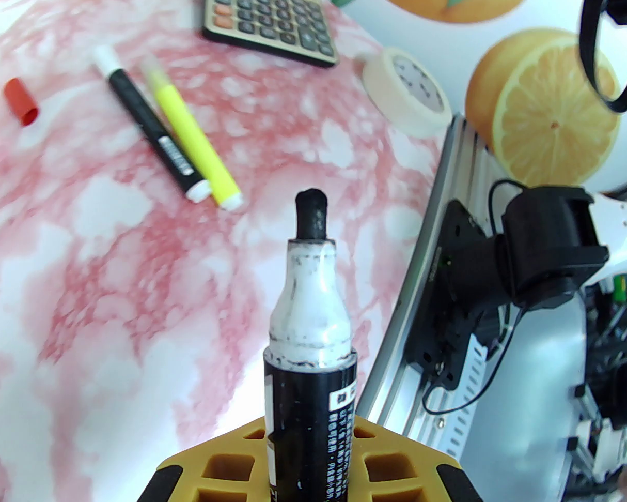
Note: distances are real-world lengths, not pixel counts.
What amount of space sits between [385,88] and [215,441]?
0.350 metres

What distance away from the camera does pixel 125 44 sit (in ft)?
0.663

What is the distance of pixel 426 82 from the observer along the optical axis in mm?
378

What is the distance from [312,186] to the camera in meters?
0.257

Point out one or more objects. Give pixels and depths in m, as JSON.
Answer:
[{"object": "black marker", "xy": [309, 325], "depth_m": 0.050}]

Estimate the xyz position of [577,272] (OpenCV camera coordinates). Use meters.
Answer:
(0.187, 0.015, 0.191)

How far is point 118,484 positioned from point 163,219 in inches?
5.98

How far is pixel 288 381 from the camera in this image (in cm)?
4.9

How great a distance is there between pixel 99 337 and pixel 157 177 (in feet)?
0.327

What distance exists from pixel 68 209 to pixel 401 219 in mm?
260

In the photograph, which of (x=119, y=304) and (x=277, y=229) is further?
(x=277, y=229)

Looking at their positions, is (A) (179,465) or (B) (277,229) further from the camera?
(B) (277,229)

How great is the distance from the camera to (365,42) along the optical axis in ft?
1.296

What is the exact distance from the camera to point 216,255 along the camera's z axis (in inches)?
7.84

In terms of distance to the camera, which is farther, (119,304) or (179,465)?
(119,304)

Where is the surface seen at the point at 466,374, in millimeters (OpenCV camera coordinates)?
(145, 116, 291)

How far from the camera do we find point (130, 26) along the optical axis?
0.683ft

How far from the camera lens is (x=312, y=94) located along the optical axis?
29.4 cm
